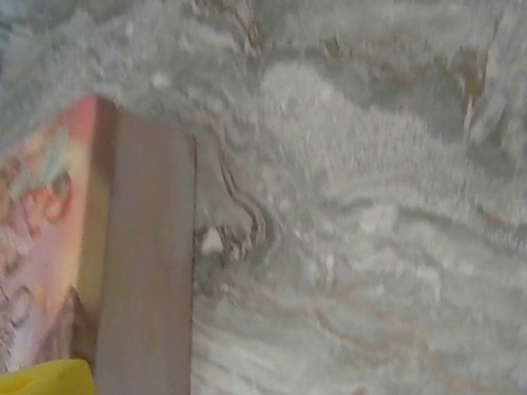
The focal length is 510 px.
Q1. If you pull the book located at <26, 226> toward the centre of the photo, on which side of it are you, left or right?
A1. right

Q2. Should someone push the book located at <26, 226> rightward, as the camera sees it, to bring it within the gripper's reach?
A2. yes

